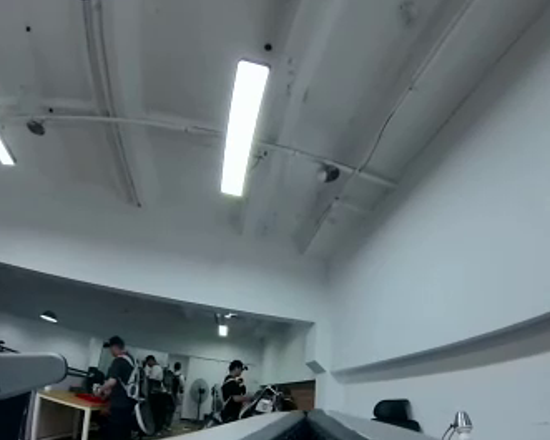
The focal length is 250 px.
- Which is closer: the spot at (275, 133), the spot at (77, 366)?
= spot at (275, 133)
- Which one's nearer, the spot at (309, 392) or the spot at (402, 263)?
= spot at (402, 263)
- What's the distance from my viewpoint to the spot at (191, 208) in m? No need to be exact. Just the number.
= 3.7
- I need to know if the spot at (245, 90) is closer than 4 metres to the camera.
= Yes.
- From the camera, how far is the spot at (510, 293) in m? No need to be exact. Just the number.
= 0.9
